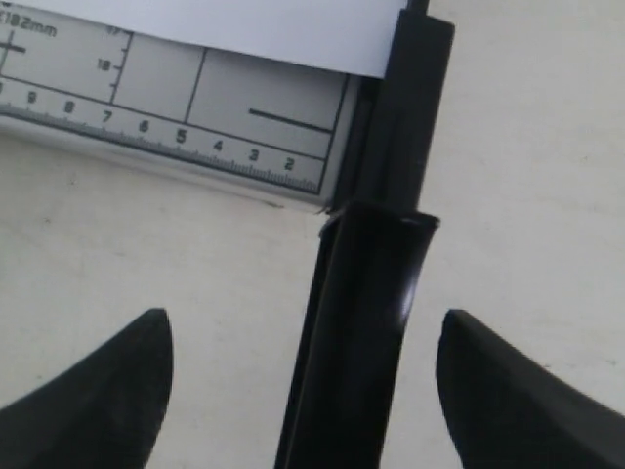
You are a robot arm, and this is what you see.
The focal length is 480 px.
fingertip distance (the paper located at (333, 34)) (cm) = 8.2
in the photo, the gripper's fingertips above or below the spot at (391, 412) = above
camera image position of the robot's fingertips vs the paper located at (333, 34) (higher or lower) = lower
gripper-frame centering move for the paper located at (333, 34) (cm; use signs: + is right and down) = 0.7, -7.3
